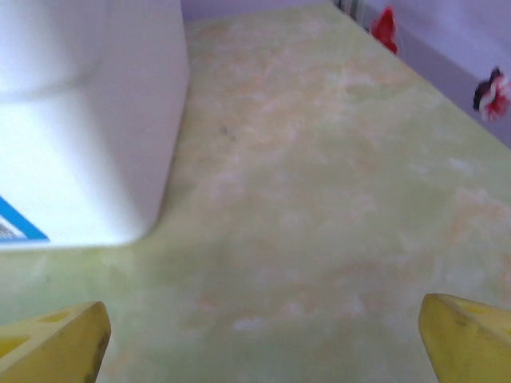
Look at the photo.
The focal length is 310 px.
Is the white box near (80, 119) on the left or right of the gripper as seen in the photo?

left

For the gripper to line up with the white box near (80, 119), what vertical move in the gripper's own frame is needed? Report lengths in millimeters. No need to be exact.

up: 50 millimeters

